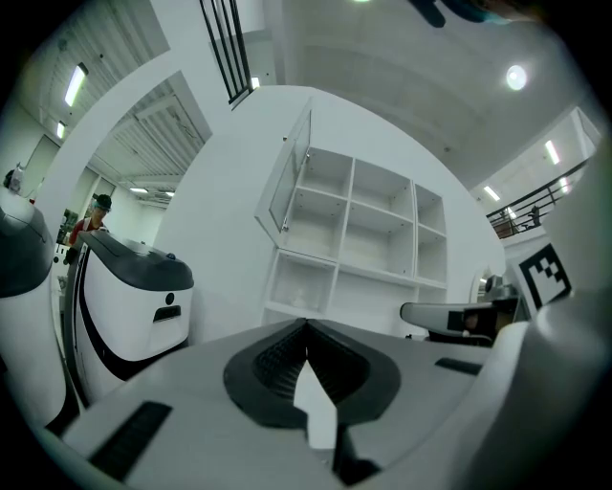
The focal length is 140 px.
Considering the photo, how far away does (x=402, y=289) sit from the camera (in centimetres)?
85.1

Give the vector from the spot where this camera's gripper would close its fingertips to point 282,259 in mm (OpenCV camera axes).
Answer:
(-131, 20, 666)

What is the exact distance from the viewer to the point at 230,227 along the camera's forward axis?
937mm

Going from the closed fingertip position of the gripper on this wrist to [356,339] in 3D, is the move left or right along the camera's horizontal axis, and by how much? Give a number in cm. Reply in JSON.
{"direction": "right", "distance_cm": 2.2}

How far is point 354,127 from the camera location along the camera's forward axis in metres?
1.216

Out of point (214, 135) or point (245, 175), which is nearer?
point (245, 175)

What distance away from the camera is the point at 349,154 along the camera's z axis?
110.6cm

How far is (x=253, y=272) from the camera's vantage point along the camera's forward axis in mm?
871

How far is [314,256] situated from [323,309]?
0.834ft

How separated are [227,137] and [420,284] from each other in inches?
80.56

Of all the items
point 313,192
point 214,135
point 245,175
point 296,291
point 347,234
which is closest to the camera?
point 313,192

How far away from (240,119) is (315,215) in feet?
5.051

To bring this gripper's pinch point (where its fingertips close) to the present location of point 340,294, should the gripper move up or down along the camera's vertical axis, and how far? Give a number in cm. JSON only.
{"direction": "down", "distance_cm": 23.7}

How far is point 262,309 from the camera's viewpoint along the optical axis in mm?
563

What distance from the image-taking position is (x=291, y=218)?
2.633 ft

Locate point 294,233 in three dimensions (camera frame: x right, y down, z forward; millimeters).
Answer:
(-70, -78, 891)

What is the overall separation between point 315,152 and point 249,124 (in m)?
1.064

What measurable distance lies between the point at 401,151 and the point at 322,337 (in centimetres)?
178.8

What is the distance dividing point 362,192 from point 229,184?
1.032 metres

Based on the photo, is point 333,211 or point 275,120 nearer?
point 333,211

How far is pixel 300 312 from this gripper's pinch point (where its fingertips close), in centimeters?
54.9

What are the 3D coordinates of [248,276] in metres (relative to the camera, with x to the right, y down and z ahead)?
(-0.359, 0.187, 0.863)

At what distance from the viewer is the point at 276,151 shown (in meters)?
1.109

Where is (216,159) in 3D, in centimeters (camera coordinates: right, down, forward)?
(-82.1, -80.9, 109.4)

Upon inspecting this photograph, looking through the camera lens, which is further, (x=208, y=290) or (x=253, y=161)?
(x=253, y=161)

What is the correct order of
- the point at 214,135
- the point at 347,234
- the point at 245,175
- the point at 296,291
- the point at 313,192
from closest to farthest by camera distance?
the point at 313,192 → the point at 296,291 → the point at 347,234 → the point at 245,175 → the point at 214,135

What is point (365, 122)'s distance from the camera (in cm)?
125.7
